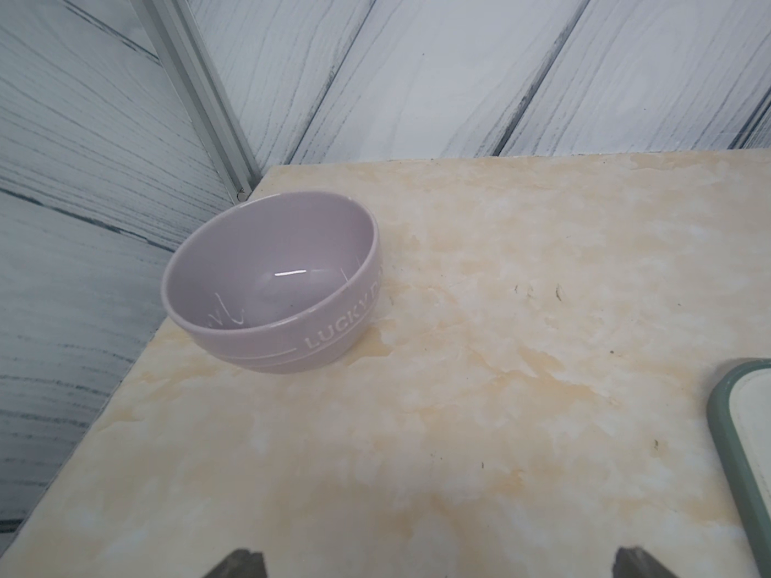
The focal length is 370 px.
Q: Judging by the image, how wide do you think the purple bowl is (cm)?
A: around 10 centimeters
